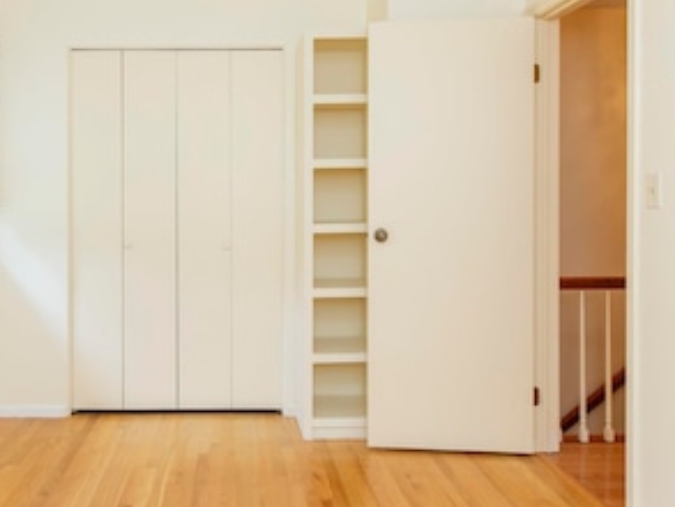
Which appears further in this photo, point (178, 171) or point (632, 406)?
point (178, 171)

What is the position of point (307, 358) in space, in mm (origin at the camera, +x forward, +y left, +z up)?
(3438, 165, -506)

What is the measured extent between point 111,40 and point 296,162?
3.89 ft

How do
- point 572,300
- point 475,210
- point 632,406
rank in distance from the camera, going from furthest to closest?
point 572,300 → point 475,210 → point 632,406

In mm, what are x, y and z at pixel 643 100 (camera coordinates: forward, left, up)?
(2440, -985, 511)

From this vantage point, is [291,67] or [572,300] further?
[572,300]

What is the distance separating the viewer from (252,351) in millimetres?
3807

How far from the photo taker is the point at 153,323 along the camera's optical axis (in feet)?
12.2

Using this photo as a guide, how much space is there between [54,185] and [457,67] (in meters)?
2.11

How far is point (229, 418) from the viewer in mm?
3733

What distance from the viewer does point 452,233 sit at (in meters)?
3.25

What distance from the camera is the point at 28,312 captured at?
3.52 meters

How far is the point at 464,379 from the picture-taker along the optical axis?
331cm

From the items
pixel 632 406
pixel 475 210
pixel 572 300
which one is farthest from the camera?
pixel 572 300

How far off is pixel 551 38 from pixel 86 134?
2.37 metres

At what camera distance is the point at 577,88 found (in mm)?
4308

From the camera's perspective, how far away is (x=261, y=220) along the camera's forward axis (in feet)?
12.3

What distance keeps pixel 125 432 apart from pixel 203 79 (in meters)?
1.89

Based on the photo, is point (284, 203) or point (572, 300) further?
point (572, 300)

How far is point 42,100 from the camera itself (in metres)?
3.47

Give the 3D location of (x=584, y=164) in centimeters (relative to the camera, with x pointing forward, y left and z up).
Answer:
(436, -142, 54)

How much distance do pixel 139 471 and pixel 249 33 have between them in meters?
2.25

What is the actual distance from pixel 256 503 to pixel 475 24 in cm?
224
